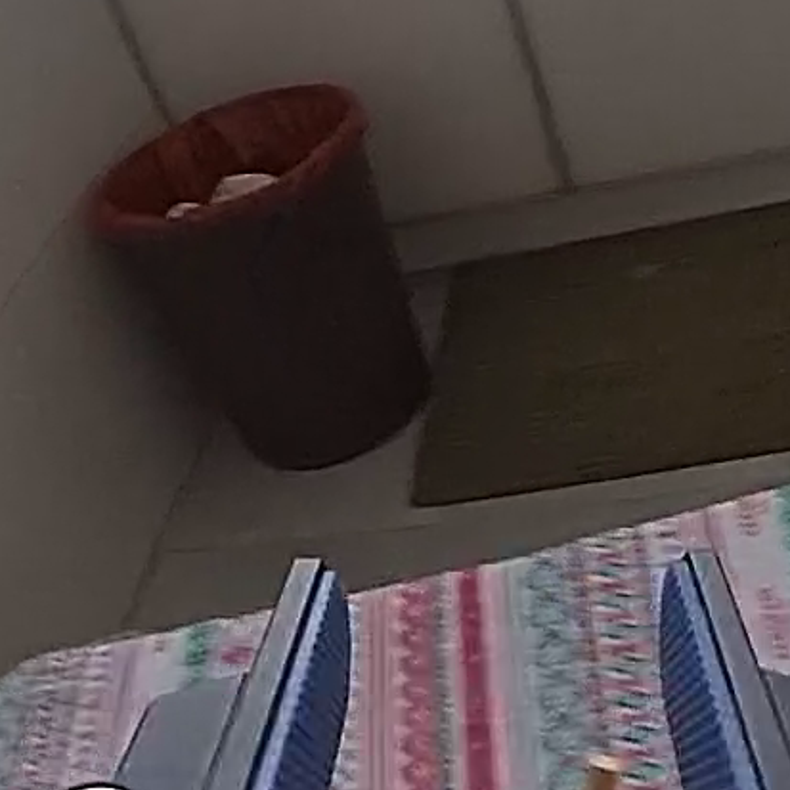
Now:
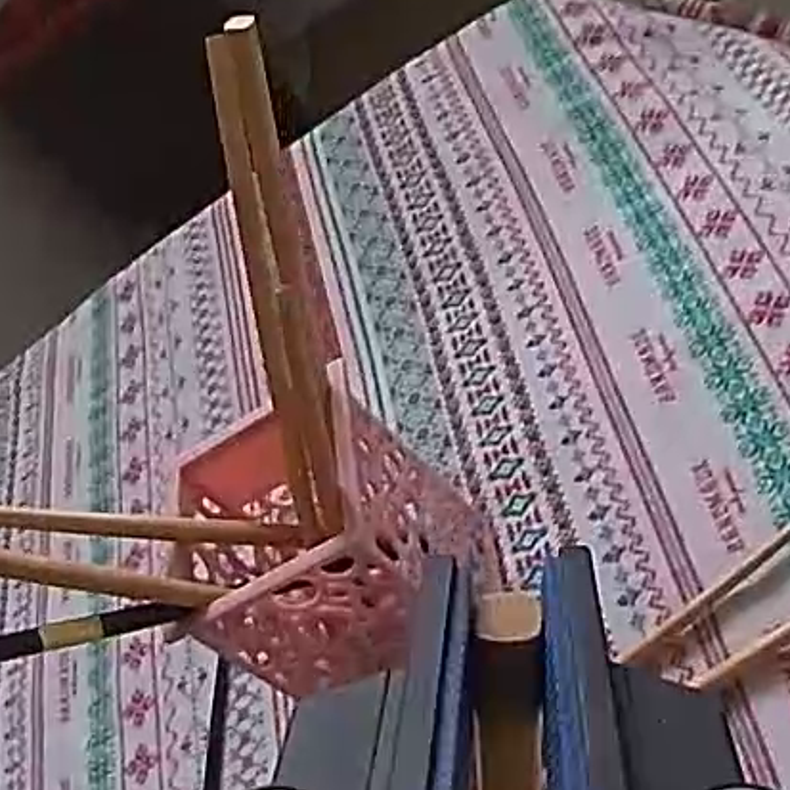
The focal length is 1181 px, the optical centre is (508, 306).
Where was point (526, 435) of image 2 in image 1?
out of view
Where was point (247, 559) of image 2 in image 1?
out of view
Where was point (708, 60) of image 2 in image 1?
out of view
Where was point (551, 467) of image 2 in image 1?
out of view
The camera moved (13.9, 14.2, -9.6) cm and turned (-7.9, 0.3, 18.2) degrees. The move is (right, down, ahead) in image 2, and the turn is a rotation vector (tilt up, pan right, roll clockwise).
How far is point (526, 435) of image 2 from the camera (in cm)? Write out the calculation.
In image 1: out of view, so can't triangulate
Depth ≈ 46.2 cm
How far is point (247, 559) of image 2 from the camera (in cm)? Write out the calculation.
In image 1: out of view, so can't triangulate
Depth ≈ 38.4 cm
